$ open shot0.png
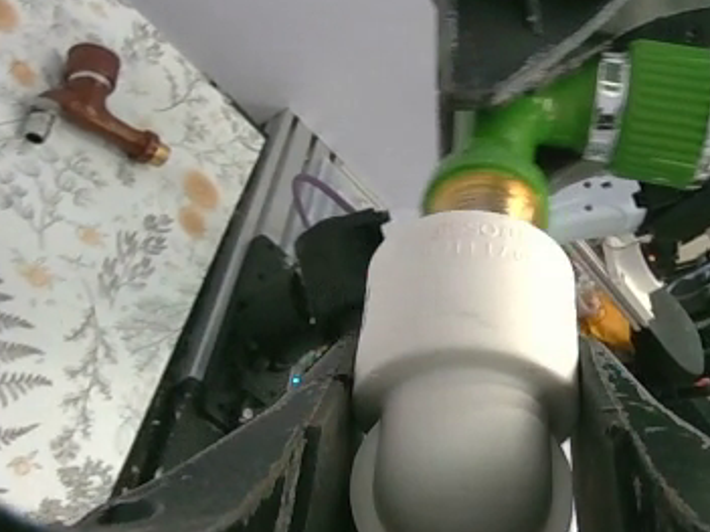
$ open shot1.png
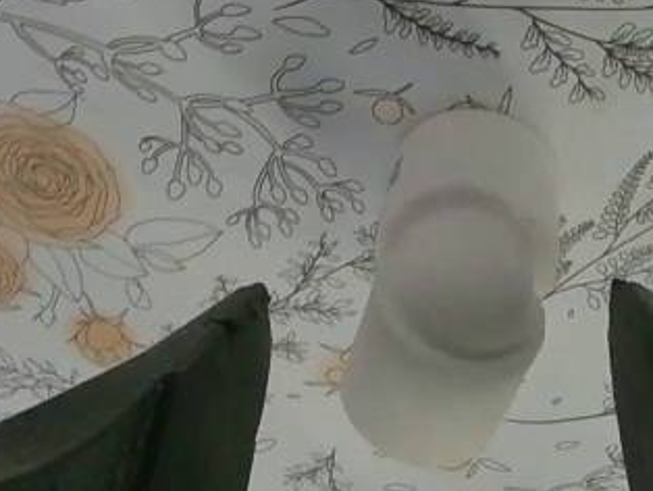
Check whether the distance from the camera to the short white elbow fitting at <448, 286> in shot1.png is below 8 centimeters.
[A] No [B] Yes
A
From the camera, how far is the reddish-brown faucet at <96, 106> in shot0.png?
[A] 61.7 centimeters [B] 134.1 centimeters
A
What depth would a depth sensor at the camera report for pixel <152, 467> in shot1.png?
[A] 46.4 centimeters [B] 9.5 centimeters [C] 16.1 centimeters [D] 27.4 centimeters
B
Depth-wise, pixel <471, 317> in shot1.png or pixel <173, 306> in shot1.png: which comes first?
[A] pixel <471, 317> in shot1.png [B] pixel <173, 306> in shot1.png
A
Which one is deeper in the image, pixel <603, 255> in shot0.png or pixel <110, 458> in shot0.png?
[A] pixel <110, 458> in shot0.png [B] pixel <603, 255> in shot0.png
B
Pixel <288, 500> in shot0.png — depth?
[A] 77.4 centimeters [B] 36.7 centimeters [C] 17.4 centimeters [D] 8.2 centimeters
D
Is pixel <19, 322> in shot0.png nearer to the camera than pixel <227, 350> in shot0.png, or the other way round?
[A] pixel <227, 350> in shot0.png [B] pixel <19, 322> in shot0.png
B
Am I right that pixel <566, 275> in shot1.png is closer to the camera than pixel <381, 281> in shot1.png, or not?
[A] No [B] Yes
A
